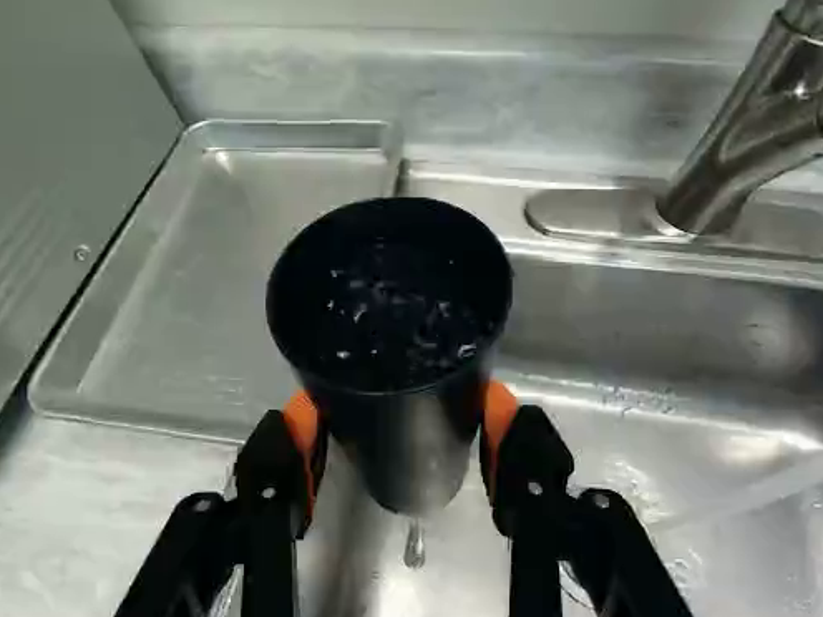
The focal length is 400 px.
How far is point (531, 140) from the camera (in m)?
0.387
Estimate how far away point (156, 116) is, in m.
0.374
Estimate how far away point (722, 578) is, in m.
0.389
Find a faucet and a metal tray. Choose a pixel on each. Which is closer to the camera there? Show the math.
Faucet: at (757, 130), depth ~ 23.3 cm
Metal tray: at (126, 354), depth ~ 32.0 cm
Depths: 23.3 < 32.0
Closer to the camera: faucet
